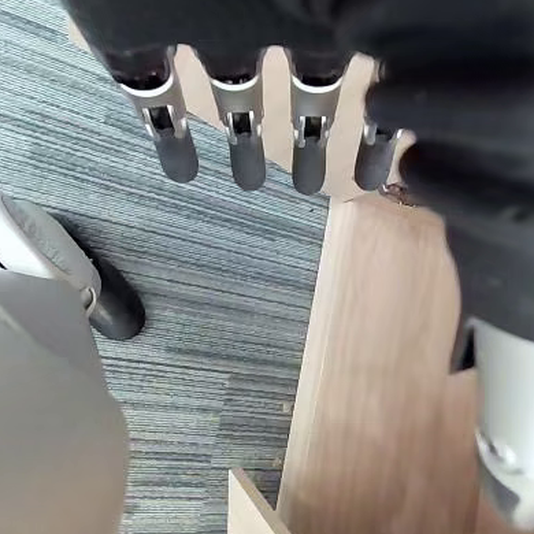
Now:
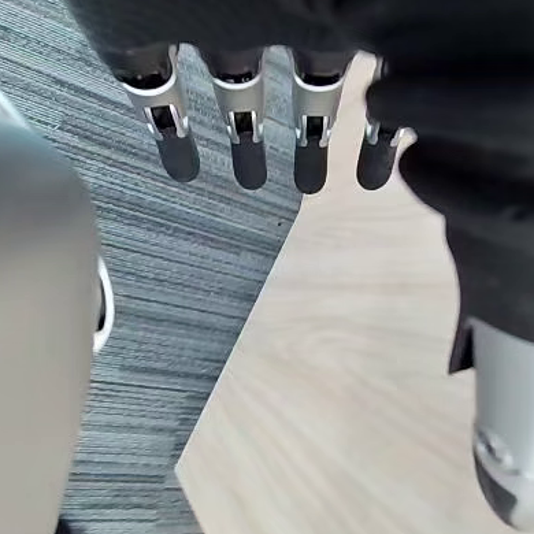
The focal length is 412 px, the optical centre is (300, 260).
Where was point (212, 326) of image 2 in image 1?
[250, 310]
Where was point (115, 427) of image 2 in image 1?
[163, 407]
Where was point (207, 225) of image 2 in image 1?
[243, 212]
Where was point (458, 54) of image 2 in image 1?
on the gripper
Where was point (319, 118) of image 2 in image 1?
on the gripper
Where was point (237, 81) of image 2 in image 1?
on the gripper
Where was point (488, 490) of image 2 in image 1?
on the gripper
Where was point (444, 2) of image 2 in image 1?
on the gripper
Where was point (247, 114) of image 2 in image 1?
on the gripper
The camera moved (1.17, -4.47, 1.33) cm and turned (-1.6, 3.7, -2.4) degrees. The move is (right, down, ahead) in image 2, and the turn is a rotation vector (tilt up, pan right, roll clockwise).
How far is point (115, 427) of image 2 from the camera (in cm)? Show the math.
Match in image 1: (163, 407)
Lens distortion: small
Without the rotation = (163, 407) rotated by (1.6, -3.7, 2.4) degrees = (128, 391)
Parallax in y = 391 - 427 = -36 px
Pixels from centre = 391 - 260 = 131 px
Depth = (focal length · move down - pixels from centre · move ahead) / parallax = (412 · (-4.47) - 131 · 1.33) / (-36) = (-1841.64 - 174.23) / (-36) = -2015.87 / (-36) = 56.0 cm
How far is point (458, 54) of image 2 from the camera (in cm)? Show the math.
Match in image 1: it moves with the camera, so can't triangulate
Estimated depth ≈ 4.3 cm
